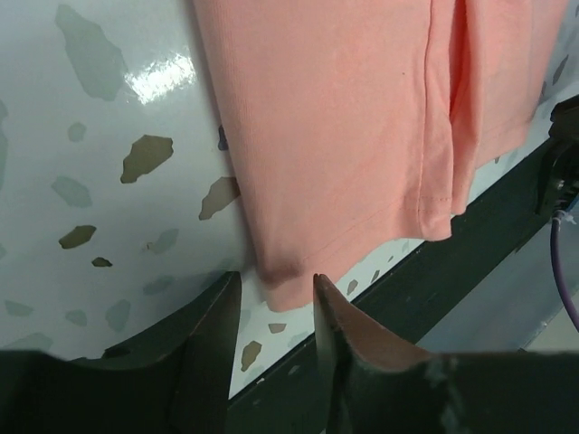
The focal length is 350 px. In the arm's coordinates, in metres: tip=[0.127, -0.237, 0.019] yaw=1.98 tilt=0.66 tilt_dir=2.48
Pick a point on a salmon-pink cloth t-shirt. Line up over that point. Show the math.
Salmon-pink cloth t-shirt: pixel (365, 108)
Where the gripper would land: (274, 276)
Gap right in the picture ≈ 0.042 m
Gap up in the picture ≈ 0.065 m
Picture right, in the arm's axes = (cos(yaw), sin(yaw)) = (cos(1.98), sin(1.98)) = (-0.398, 0.917)
Picture up, in the arm's axes = (-sin(yaw), cos(yaw)) = (-0.917, -0.398)
Move = gap right · picture right + gap up · picture up = 0.042 · (-0.398, 0.917) + 0.065 · (-0.917, -0.398) = (-0.076, 0.013) m
New position = tip + move = (0.127, -0.237) + (-0.076, 0.013) = (0.051, -0.224) m
Length of the move = √((-0.076)² + 0.013²) = 0.077 m
Already lined up (within 0.02 m)? 0.077 ≥ 0.02, so no
